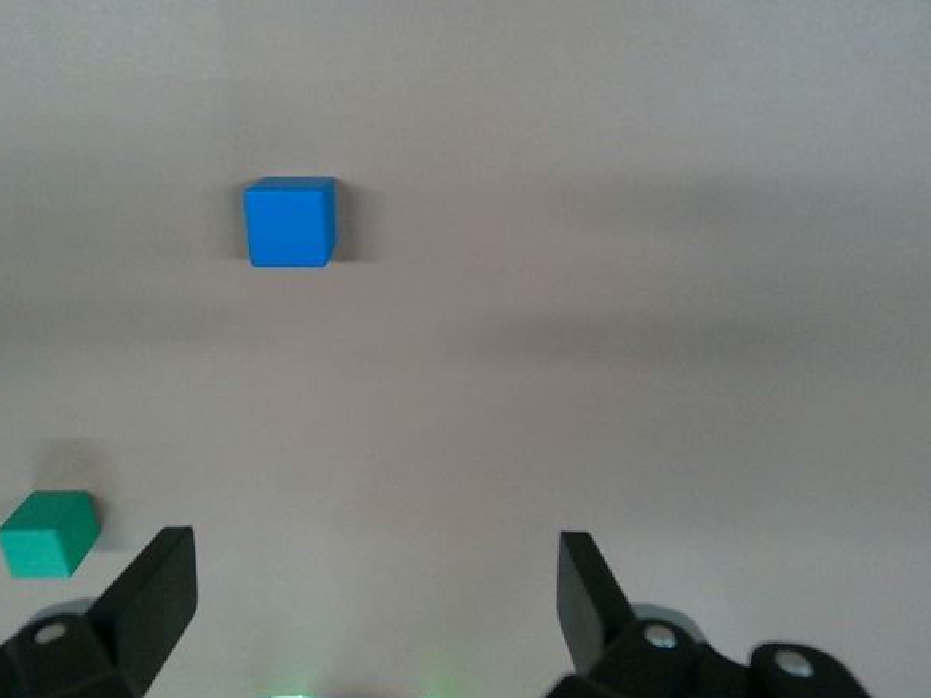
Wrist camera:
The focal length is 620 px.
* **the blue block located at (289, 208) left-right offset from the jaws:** Left by 6.9 cm
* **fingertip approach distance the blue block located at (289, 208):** 23.0 cm
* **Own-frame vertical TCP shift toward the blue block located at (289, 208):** Up
